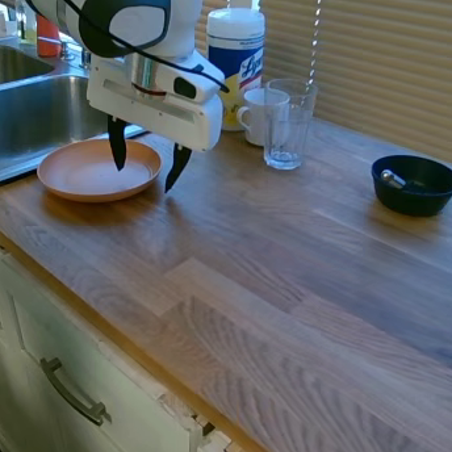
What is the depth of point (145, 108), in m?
0.701
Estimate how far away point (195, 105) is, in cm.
65.1
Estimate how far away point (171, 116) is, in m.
0.688
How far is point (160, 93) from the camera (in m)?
0.669
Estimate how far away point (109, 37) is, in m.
0.541
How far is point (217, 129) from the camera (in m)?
0.682
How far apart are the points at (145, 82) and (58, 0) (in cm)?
14.2
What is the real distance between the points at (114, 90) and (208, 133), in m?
0.147
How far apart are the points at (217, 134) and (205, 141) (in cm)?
2.1
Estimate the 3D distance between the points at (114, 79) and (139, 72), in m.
0.069
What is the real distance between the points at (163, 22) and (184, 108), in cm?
13.0
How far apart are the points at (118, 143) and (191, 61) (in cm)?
18.0
